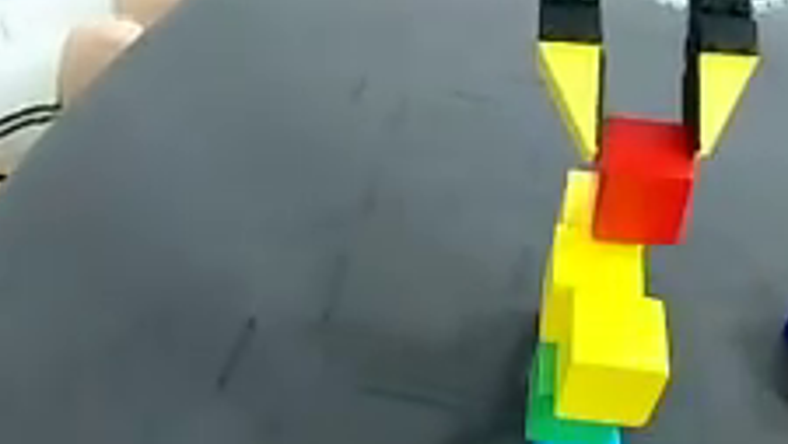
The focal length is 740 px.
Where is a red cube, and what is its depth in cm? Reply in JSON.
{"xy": [646, 166], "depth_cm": 23.1}
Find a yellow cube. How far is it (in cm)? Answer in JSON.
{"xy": [614, 375], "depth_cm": 21.9}
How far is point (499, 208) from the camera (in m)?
0.40
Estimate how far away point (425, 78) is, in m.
0.48
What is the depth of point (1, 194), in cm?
35.0
